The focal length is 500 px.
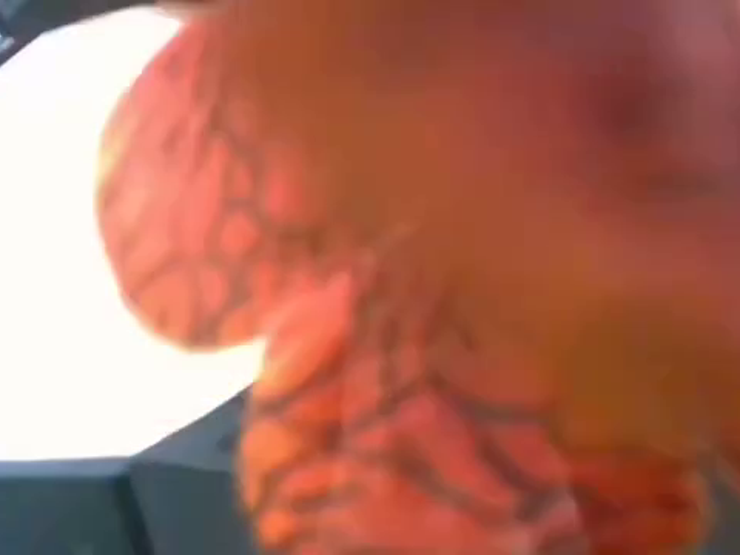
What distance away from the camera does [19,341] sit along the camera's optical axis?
24.8cm

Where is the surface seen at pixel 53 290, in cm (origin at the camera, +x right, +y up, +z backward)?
(-16.5, -0.7, -27.1)

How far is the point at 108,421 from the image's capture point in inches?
8.70

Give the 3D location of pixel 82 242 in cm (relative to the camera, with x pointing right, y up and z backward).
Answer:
(-16.5, 2.0, -29.7)

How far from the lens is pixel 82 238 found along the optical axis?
0.300 m

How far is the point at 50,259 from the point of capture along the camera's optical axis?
28.6cm

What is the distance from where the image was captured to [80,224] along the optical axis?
0.307 meters

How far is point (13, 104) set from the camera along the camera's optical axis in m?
0.402

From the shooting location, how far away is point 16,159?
1.149ft

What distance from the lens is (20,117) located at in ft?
1.273

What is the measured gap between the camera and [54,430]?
217 millimetres
